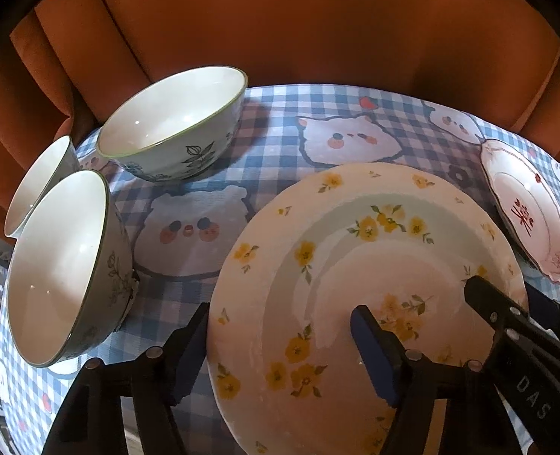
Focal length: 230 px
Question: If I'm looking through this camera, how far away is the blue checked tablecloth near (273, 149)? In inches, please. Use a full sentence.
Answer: The blue checked tablecloth near (273, 149) is at a depth of 7.9 in.

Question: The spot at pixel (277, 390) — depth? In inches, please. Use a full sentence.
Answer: The estimated depth of the spot at pixel (277, 390) from the camera is 3.4 in.

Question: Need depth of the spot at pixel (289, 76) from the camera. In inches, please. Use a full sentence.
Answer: From the lens, the spot at pixel (289, 76) is about 9.9 in away.

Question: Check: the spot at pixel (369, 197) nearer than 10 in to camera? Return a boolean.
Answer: true

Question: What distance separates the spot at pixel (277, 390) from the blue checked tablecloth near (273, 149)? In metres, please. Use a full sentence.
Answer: The segment joining the spot at pixel (277, 390) and the blue checked tablecloth near (273, 149) has a length of 0.183 m.

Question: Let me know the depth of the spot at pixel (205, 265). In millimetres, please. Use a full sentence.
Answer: The spot at pixel (205, 265) lies at roughly 148 mm from the camera.

